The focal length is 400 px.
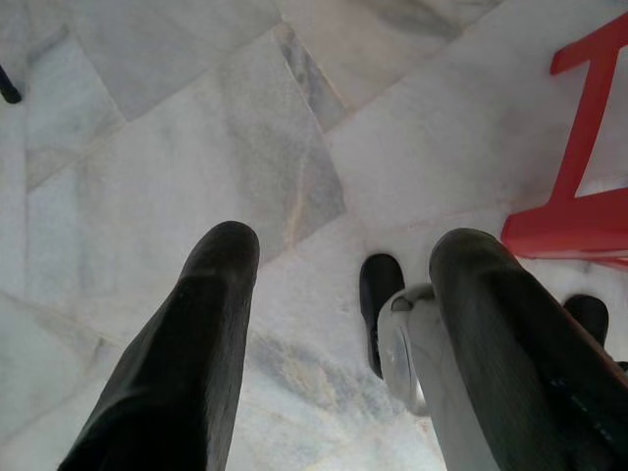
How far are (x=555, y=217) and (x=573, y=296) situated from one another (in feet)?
0.613

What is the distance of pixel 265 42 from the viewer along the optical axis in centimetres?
65.6

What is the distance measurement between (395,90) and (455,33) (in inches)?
5.23

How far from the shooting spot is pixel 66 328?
68.9cm

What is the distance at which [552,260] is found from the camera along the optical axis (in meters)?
0.618

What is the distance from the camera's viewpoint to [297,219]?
65.2cm

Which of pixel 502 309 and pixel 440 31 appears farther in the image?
pixel 440 31

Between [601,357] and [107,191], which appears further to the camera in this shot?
[107,191]

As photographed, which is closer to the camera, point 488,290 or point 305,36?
point 488,290

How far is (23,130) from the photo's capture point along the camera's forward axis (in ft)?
2.270

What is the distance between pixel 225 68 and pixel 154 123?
0.498 feet

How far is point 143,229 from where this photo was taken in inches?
26.64

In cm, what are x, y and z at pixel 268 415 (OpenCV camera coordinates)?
(-7.8, 29.5, 65.4)

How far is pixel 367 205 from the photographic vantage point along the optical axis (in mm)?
643

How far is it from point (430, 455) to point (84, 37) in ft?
2.982

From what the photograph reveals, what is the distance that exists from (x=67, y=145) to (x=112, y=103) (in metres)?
0.109

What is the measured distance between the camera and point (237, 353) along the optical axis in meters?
0.083

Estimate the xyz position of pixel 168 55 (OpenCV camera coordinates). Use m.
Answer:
(-0.250, -0.308, 0.670)

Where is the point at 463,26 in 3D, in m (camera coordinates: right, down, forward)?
(0.239, -0.340, 0.635)

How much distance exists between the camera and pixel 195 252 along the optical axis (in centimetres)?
8.9

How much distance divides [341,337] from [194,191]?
1.125ft
